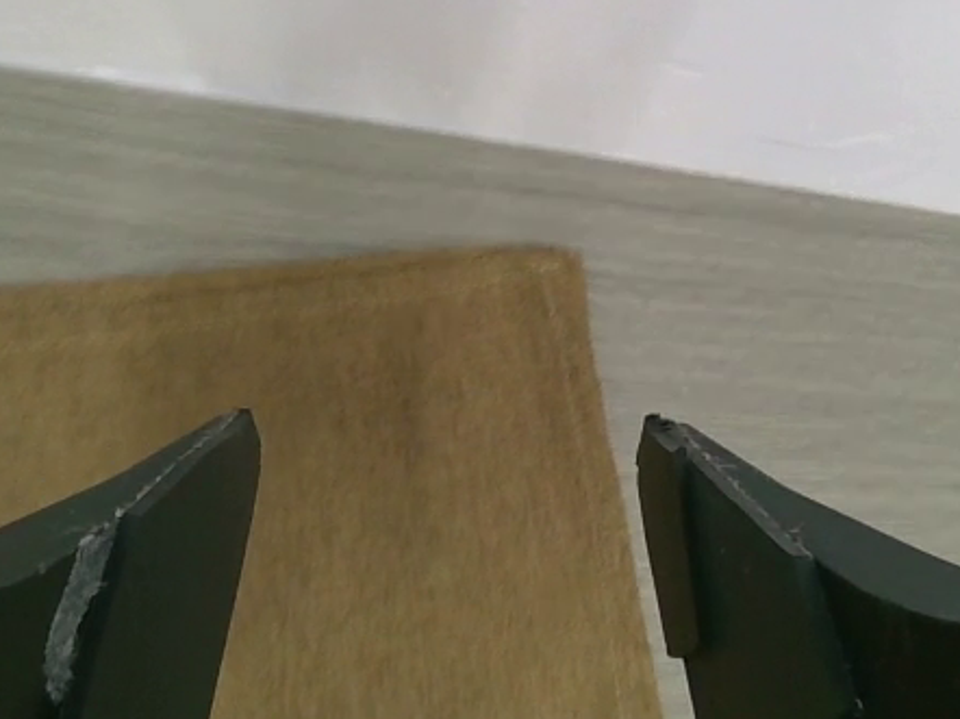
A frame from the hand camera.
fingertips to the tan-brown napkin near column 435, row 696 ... 11.2 centimeters.
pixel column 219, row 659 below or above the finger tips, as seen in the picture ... Below.
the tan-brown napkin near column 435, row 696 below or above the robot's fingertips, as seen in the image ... Below.
